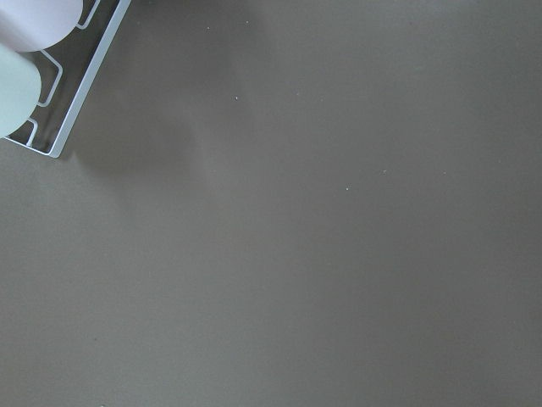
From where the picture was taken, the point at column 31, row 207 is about 385 millimeters away.
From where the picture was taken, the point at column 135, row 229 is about 378 millimeters away.
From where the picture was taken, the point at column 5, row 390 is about 372 millimeters away.
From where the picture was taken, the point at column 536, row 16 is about 374 millimeters away.
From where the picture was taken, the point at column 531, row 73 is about 370 millimeters away.
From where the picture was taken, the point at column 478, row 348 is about 353 millimeters away.
